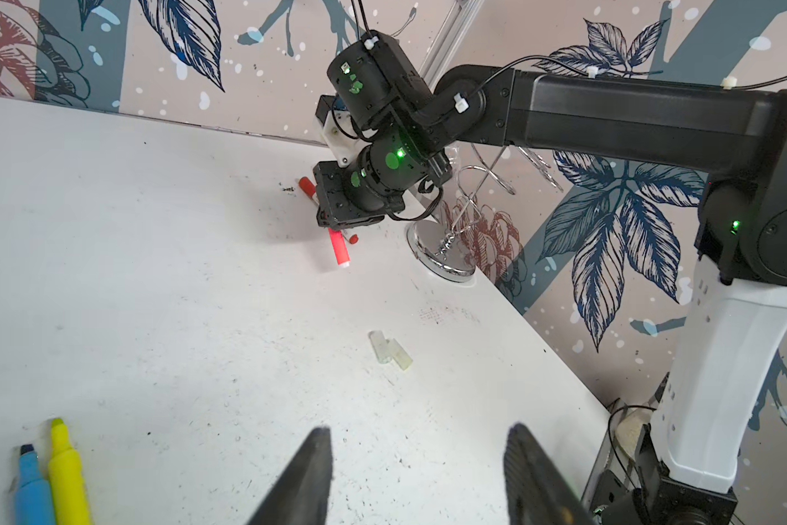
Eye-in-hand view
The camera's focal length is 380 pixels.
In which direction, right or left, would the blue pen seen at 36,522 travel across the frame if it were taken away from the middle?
Left.

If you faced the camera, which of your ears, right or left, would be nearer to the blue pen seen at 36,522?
Right.

